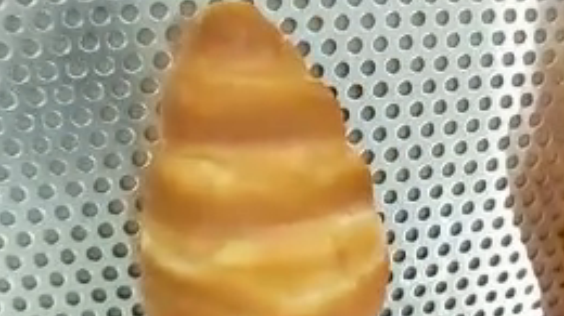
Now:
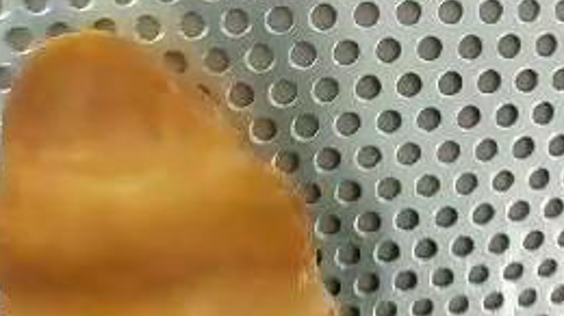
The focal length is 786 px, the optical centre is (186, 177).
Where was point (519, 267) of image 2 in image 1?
[452, 168]
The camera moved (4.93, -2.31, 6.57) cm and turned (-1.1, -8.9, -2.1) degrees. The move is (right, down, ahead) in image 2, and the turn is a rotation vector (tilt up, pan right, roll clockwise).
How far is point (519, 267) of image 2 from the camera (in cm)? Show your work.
Same point in image 1: (452, 168)
Lens distortion: too large to triangulate
Depth by eye ~ 15.9 cm
